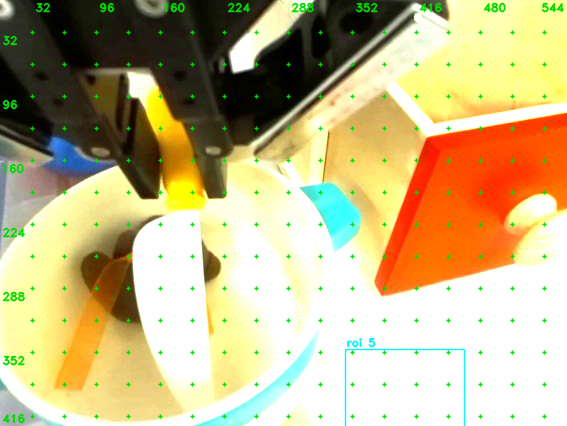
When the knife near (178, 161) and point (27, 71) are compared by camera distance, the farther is the knife near (178, 161).
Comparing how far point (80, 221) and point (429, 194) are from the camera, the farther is point (80, 221).
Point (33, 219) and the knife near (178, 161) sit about 6.7 cm from each other.
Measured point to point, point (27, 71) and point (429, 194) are 13.3 cm apart.
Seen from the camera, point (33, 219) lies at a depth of 17.1 cm.
